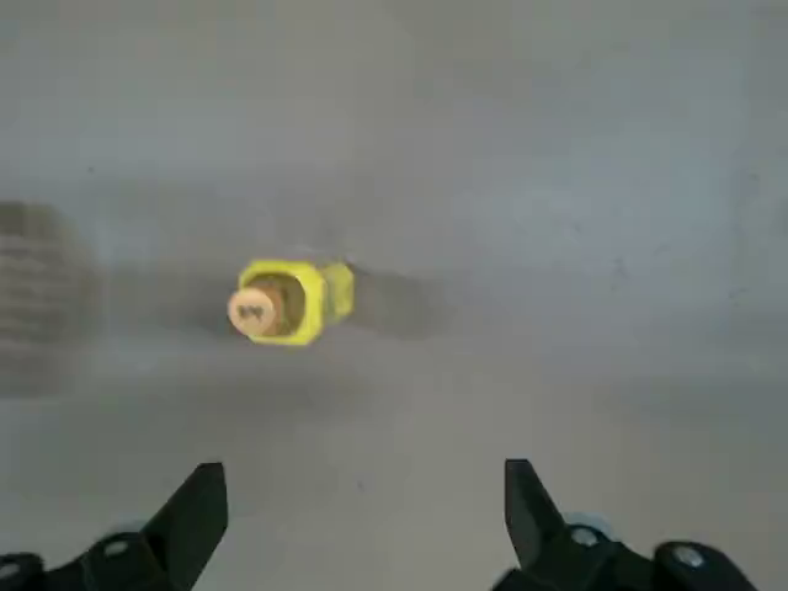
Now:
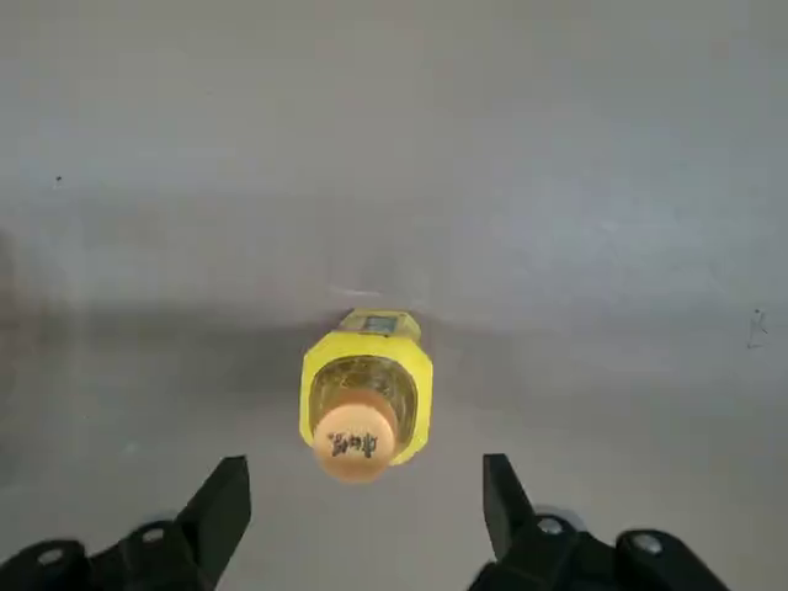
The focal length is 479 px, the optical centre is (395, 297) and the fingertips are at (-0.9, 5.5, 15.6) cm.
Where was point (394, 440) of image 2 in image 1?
[277, 312]
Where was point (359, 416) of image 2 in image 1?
[254, 296]
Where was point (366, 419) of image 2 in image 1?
[258, 297]
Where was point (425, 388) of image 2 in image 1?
[314, 292]
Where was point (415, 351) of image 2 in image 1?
[309, 268]
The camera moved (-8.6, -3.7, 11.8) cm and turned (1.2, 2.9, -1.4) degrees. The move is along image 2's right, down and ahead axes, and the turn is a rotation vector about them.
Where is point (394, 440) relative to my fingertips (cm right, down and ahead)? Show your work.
Match in image 1: (277, 312)
Lens distortion: small
With the camera's turn undone = (277, 312) rotated by (-1.2, -2.9, 1.4) degrees = (250, 319)
Shift in x = 250 - 394 = -144 px
Pixels from centre = 250 - 395 = -145 px
Depth = (focal length · move right - pixels from centre · move ahead) / shift = (479 · (-8.6) - (-145) · 11.8) / (-144) = (-4119.4 - (-1711)) / (-144) = -2408.4 / (-144) = 16.7 cm
Right of the camera = (x - centre x) · depth / focal length = (394 - 395) · 16.7 / 479 = 0.0 cm
Down from the camera = (y - centre y) · depth / focal length = (440 - 297) · 16.7 / 479 = 5.0 cm
Offset = (right, down, depth) - fingertips = (0.0, 5.0, 16.7) - (-0.9, 5.5, 15.6) = (0.9, -0.5, 1.1) cm
If I closed now, would that point be between the fingertips? maybe
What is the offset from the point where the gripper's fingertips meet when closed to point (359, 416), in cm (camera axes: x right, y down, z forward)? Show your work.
Match in image 1: (254, 296)
Lens distortion: small
With the camera's turn undone = (254, 296) rotated by (-1.2, -2.9, 1.4) degrees = (227, 302)
Shift in x = 227 - 359 = -132 px
Pixels from centre = 227 - 395 = -168 px
Depth = (focal length · move right - pixels from centre · move ahead) / shift = (479 · (-8.6) - (-168) · 11.8) / (-132) = (-4119.4 - (-1982.4)) / (-132) = -2137 / (-132) = 16.2 cm
Right of the camera = (x - centre x) · depth / focal length = (359 - 395) · 16.2 / 479 = -1.2 cm
Down from the camera = (y - centre y) · depth / focal length = (416 - 297) · 16.2 / 479 = 4.0 cm
Offset = (right, down, depth) - fingertips = (-1.2, 4.0, 16.2) - (-0.9, 5.5, 15.6) = (-0.3, -1.5, 0.6) cm
If I closed now, would that point be between the fingertips? maybe
